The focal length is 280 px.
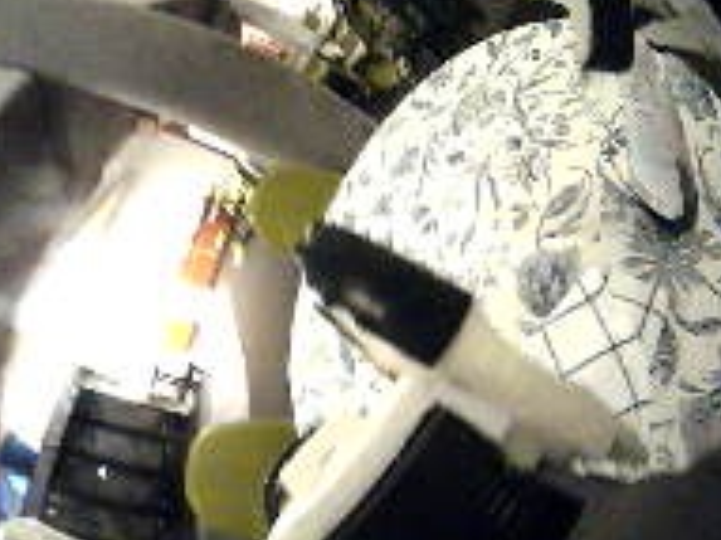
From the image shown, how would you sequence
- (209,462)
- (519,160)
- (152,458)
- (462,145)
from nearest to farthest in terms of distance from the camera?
(519,160)
(462,145)
(209,462)
(152,458)

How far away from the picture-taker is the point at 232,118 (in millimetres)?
1444

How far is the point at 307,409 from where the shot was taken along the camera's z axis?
53.6 centimetres

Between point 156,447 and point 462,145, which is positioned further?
point 156,447

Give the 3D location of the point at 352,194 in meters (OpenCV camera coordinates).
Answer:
(-0.015, -0.200, 0.769)

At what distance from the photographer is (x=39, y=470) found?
1.248 m

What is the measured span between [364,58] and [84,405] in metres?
4.993

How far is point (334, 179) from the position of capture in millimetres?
1566

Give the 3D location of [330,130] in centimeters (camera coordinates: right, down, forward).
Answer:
(-14.7, -85.3, 168.6)

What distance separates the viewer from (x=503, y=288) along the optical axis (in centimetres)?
35.9

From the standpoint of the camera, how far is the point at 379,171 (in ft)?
2.313

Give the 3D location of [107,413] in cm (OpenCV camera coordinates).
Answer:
(-294.8, 174.9, 231.3)

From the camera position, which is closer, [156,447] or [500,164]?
[500,164]

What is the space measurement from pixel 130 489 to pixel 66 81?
3.997 m

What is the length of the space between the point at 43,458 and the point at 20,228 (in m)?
2.499

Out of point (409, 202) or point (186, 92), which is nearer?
point (409, 202)

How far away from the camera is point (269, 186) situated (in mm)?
1452

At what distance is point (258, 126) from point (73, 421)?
374.7cm

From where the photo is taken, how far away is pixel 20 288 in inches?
51.25

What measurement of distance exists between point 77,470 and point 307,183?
150.35 inches

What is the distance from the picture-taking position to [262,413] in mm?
2277

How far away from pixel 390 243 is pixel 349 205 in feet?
0.789

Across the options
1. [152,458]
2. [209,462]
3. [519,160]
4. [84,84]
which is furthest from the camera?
[152,458]
